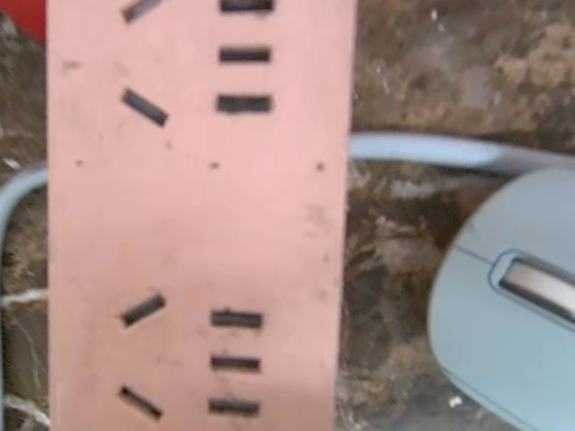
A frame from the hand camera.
I need to know which of the surface at 97,92 and the surface at 555,394 is farther from the camera. The surface at 555,394.
Could you estimate how far the surface at 54,76 is from the camera? 6.3 centimetres.
What's the z-distance of the surface at 452,262 from the camera? 13.0 centimetres.
distance from the surface at 54,76 to the pink power strip at 204,180? 2.6 centimetres.
In this photo, does the pink power strip at 204,180 lie less than 4 centimetres from the point the shot was taken from? No.
The surface at 134,120 is how far from the camera? 6.5 centimetres.
